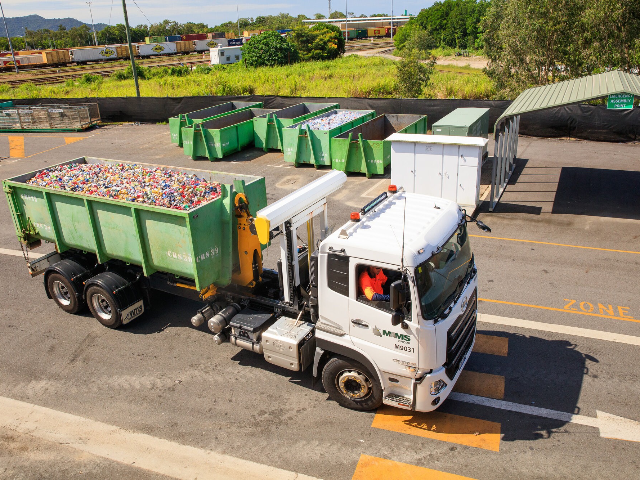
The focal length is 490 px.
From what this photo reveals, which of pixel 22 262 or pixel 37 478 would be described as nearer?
pixel 37 478

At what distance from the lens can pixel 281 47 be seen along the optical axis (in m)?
48.4

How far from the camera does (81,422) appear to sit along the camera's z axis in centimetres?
663

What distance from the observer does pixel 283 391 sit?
7.07 metres

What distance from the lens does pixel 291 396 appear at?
697cm

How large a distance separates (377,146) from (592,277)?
341 inches

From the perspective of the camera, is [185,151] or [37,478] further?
[185,151]

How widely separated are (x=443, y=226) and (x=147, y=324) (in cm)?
573

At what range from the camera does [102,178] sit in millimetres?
8927

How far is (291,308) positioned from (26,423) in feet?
12.9

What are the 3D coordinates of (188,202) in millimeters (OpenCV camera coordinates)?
(-2000, -568, 7418)

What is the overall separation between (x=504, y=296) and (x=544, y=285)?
1.00 metres

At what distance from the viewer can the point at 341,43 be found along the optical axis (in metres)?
66.6

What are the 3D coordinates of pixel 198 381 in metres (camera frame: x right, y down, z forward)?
(-1.82, 2.12, 7.33)

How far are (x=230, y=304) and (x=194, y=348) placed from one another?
1083mm

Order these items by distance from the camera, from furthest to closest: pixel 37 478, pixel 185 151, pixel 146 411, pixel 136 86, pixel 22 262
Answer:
pixel 136 86 > pixel 185 151 > pixel 22 262 > pixel 146 411 > pixel 37 478

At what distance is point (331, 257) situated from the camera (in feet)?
19.3

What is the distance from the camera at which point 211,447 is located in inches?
241

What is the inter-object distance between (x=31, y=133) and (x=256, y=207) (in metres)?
25.4

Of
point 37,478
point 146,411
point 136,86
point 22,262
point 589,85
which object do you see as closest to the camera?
point 37,478

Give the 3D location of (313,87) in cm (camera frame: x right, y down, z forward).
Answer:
(-42, -967, 3120)

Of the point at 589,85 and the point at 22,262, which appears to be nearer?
the point at 22,262

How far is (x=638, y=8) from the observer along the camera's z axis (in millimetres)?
20816
